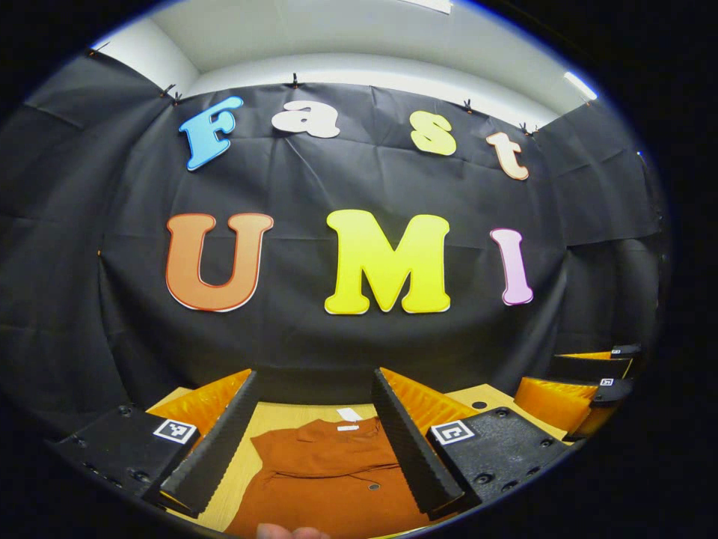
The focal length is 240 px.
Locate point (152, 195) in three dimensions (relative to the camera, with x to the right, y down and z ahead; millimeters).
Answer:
(-606, -263, 485)

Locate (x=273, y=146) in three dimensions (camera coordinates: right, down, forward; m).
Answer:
(-0.231, -0.406, 0.572)

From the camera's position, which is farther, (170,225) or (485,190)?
(485,190)

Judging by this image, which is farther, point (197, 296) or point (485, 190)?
point (485, 190)

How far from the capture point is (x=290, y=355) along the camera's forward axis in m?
0.528

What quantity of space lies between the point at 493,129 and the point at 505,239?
591 millimetres

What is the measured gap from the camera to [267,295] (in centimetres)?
52.9

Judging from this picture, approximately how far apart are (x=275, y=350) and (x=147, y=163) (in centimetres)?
80.3

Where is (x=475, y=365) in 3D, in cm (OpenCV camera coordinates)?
(37.9, 33.4, 63.7)

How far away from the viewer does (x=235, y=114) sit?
56.7 centimetres

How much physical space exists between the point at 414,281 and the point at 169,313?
0.653 meters

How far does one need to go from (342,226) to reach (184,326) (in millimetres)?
506

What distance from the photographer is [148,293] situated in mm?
463

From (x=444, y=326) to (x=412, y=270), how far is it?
0.192m

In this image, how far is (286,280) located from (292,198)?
236mm

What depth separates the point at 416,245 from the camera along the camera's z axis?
1.998ft

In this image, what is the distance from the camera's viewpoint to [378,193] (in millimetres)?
605

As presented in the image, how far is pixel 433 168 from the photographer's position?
26.13 inches

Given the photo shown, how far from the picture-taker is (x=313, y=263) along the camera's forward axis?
55.2 centimetres

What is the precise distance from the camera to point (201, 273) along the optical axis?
1.663 feet
